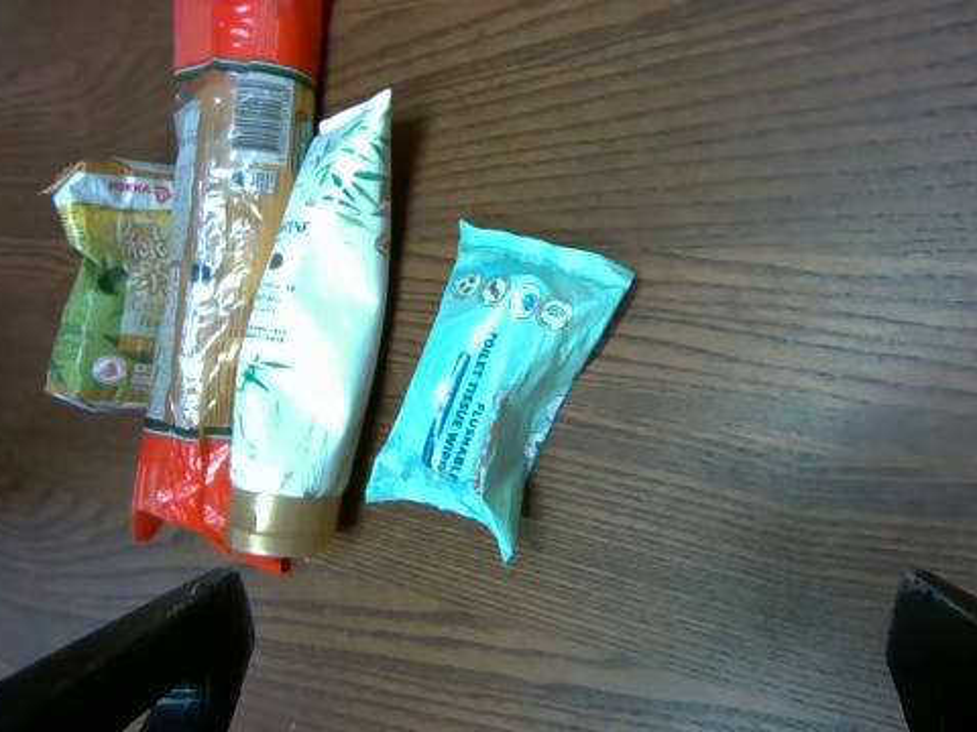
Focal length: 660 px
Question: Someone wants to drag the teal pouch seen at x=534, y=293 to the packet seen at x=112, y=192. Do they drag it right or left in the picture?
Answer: left

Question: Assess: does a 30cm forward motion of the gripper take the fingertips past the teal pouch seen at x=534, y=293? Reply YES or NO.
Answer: YES

